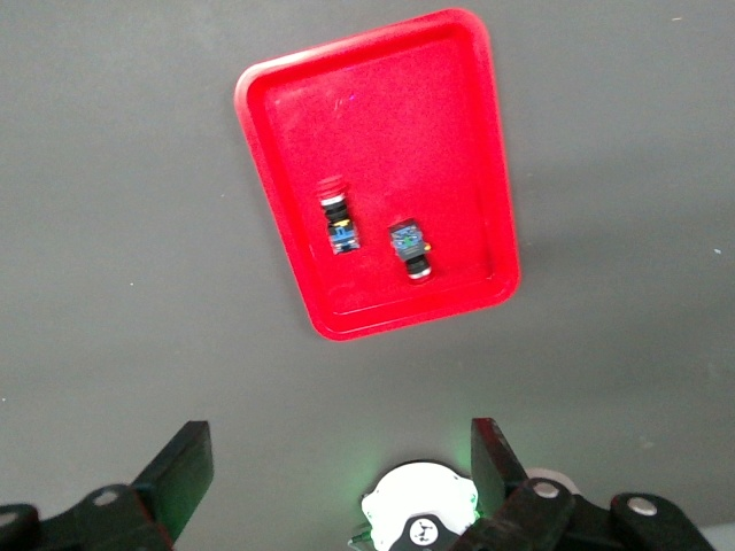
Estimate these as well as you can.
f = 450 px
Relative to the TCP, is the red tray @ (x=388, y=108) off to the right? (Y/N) Y.
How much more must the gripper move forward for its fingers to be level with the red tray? 13.7 inches.
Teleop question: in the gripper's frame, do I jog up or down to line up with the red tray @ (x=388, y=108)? Up.
